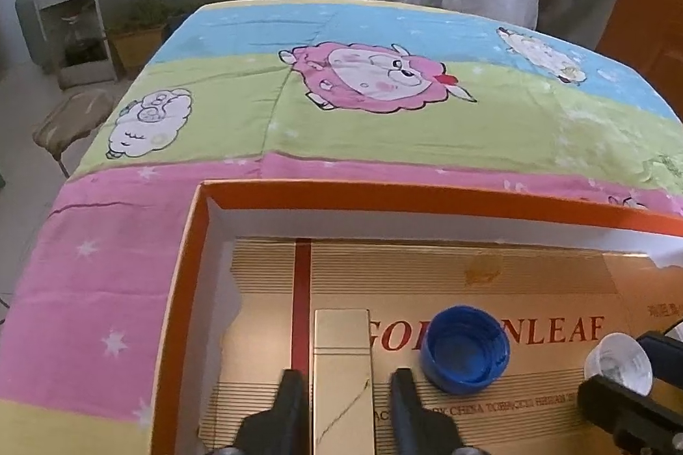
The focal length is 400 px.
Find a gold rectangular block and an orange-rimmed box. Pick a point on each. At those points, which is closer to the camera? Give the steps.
Gold rectangular block: pixel (343, 396), depth ≈ 10.9 cm
Orange-rimmed box: pixel (458, 201), depth ≈ 14.7 cm
Depths: 10.9 < 14.7
Closer: gold rectangular block
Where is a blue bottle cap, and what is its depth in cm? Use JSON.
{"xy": [463, 349], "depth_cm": 13.5}
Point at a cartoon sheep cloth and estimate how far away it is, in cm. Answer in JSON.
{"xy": [354, 116], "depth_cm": 21.9}
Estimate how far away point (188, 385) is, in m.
0.114
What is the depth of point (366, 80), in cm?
24.4
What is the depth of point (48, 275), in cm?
14.2
